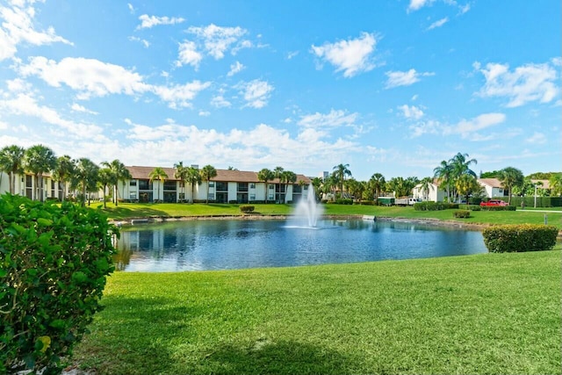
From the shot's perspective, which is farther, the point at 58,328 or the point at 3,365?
the point at 58,328

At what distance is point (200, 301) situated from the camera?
616cm

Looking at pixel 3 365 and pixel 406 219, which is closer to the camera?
pixel 3 365

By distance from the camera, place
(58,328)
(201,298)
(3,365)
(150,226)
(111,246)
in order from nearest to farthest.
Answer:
1. (3,365)
2. (58,328)
3. (111,246)
4. (201,298)
5. (150,226)

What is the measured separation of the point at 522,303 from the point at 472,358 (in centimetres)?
265

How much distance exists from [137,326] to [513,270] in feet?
29.1

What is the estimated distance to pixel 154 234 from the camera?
1129 inches

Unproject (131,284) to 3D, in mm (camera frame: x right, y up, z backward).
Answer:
(-3747, -2418, -8219)

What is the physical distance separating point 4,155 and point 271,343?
160ft

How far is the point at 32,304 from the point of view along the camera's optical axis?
8.24 ft

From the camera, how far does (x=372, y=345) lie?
4.13m

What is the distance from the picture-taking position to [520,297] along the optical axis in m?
5.95

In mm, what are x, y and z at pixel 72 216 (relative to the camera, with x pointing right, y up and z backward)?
(-1914, -266, -3014)

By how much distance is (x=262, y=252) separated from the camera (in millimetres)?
19438

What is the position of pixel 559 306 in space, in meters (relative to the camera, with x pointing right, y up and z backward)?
(4.58, -1.95, -5.39)

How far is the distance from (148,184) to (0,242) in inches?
2795

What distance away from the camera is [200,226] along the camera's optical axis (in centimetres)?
3722

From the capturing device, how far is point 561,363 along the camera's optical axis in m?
3.66

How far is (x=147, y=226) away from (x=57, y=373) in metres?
36.6

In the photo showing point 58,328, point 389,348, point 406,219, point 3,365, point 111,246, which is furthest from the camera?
point 406,219

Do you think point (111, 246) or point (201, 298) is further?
point (201, 298)

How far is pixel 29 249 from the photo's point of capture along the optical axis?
94.1 inches

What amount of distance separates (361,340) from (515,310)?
2.89m
